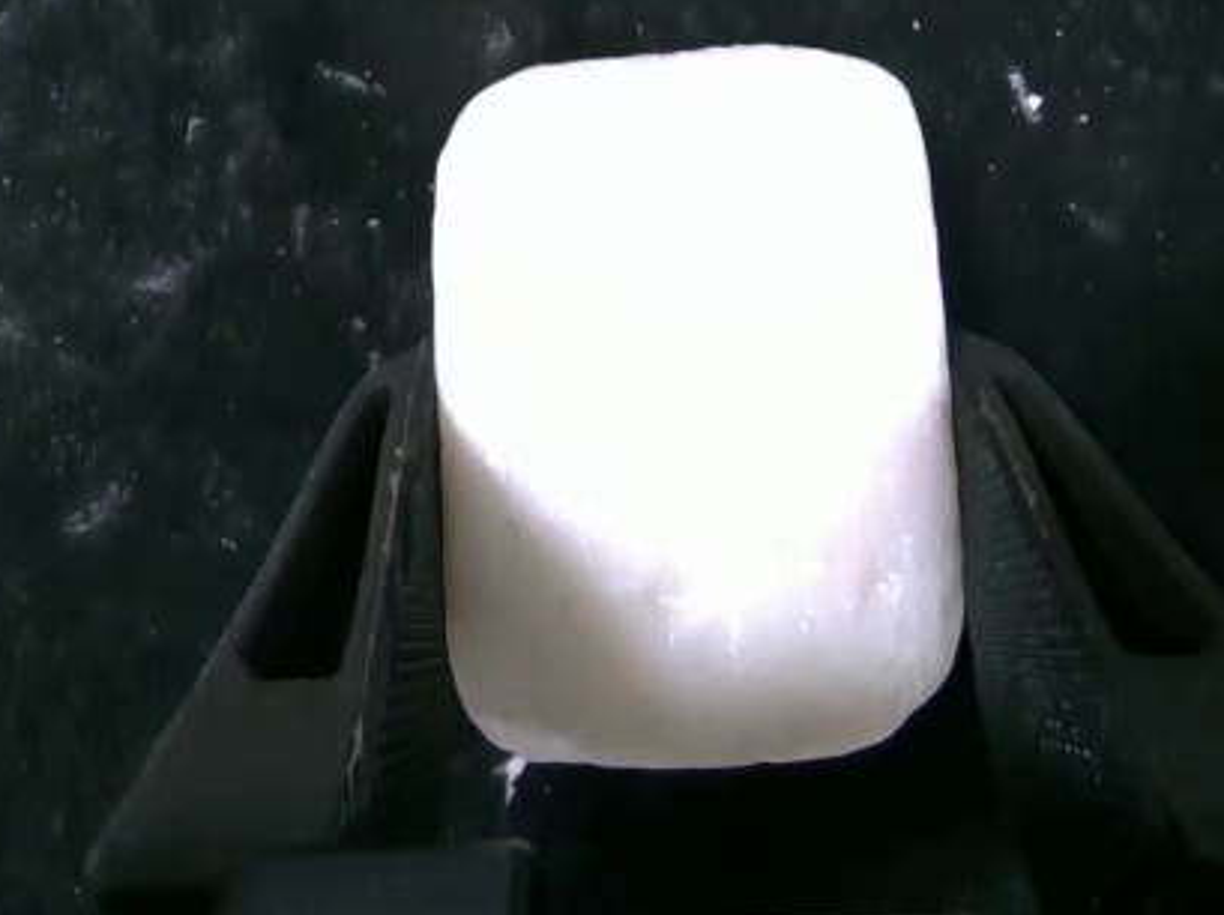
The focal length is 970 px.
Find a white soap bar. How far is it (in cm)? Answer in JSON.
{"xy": [701, 476], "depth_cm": 11.3}
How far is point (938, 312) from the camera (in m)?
0.118
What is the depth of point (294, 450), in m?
0.135
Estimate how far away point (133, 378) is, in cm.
13.7
